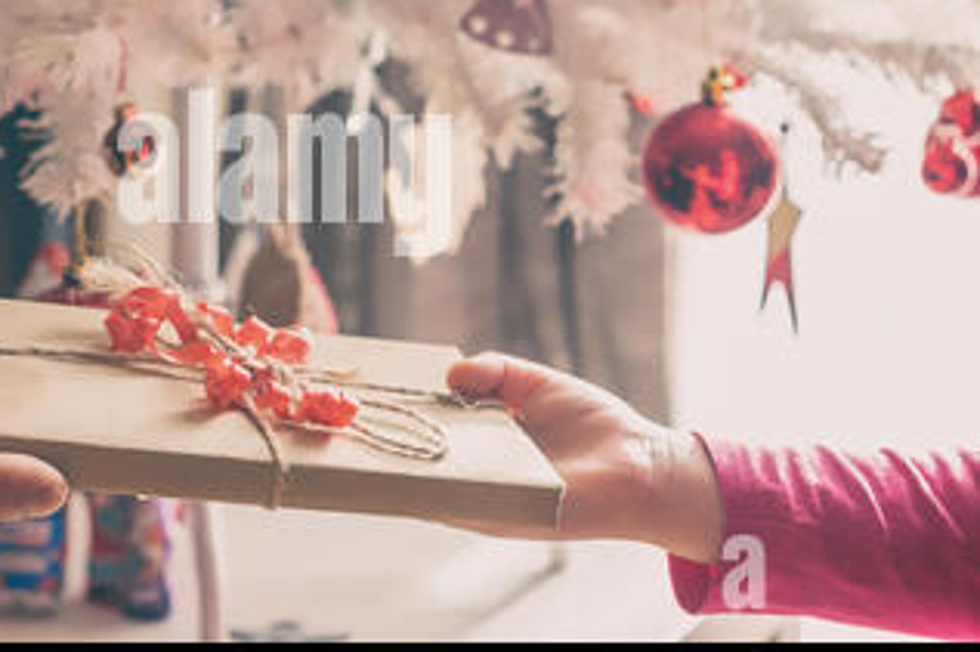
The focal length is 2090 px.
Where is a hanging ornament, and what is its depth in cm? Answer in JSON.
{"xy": [783, 248], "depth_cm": 96.9}
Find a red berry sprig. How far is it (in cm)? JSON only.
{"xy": [230, 356], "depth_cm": 77.4}
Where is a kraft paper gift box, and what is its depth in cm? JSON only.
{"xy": [227, 443], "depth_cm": 71.7}
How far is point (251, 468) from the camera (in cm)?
70.9
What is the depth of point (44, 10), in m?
0.963
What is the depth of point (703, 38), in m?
0.958
